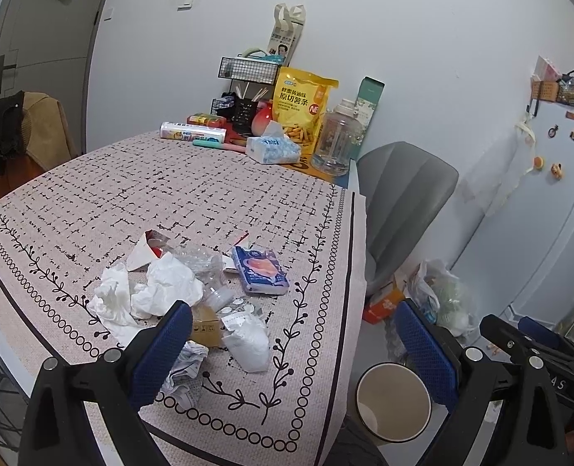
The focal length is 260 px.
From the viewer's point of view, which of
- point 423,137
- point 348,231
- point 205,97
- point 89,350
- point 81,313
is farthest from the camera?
point 205,97

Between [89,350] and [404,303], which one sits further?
[89,350]

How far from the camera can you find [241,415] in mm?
174

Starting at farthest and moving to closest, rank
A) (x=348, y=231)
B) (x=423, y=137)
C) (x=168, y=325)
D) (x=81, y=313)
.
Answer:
1. (x=423, y=137)
2. (x=348, y=231)
3. (x=81, y=313)
4. (x=168, y=325)

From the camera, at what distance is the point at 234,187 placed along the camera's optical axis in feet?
1.671

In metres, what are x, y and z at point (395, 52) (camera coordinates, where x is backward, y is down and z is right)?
(-0.808, -0.766, 0.456)

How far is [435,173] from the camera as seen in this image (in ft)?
2.557

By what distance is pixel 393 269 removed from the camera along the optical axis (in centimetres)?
82.3

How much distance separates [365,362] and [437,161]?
93.9 cm

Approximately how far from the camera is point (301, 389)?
0.209 m

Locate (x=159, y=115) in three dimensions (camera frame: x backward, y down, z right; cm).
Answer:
(-121.5, -66.9, -73.4)

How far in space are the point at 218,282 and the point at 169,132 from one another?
588mm

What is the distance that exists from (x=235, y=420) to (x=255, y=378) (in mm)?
48

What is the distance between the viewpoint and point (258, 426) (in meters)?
0.169

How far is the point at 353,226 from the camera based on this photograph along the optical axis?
1.684ft

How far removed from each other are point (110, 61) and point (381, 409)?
2318 millimetres

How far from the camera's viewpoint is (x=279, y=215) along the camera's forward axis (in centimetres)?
46.6

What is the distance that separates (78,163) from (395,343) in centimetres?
141.3

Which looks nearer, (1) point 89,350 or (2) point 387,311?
(1) point 89,350

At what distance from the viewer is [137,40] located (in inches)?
39.32

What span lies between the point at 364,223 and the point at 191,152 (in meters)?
0.472

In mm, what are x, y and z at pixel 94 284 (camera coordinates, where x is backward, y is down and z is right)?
(-230, 60, -224)
